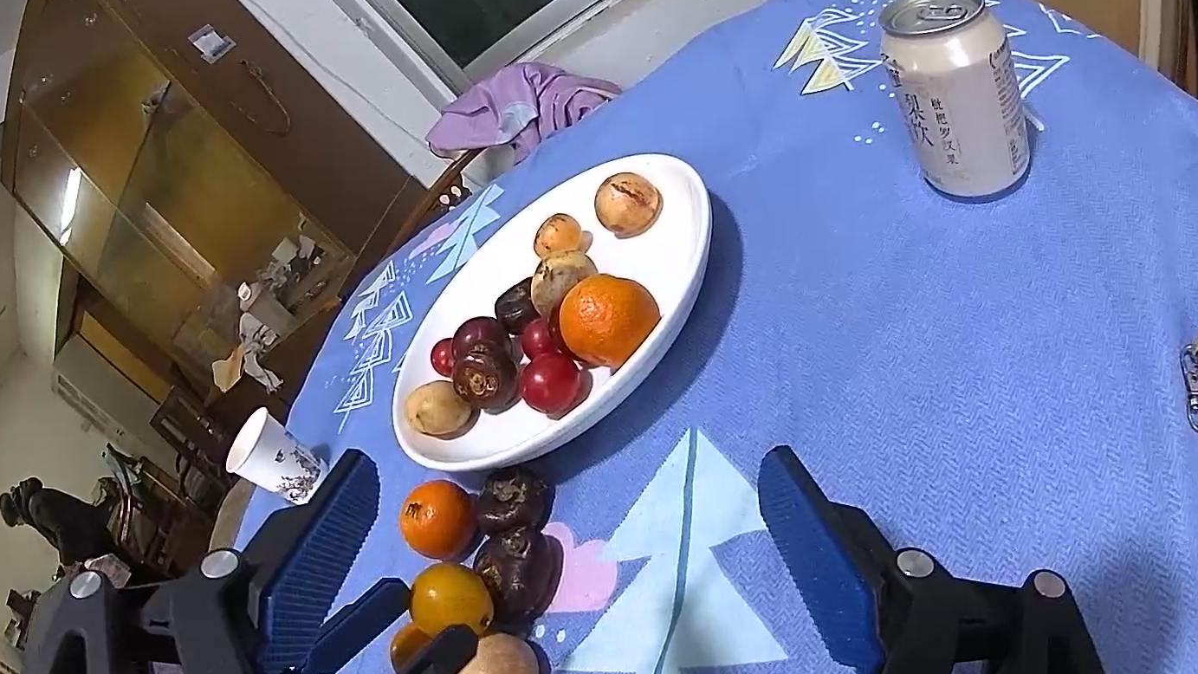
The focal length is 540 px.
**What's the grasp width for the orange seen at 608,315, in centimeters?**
4.0 centimeters

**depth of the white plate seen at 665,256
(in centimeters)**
32.2 centimeters

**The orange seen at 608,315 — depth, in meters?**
0.237 meters

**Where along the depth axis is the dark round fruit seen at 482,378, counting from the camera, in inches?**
12.3 inches

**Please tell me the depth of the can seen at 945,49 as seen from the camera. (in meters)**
0.157 meters

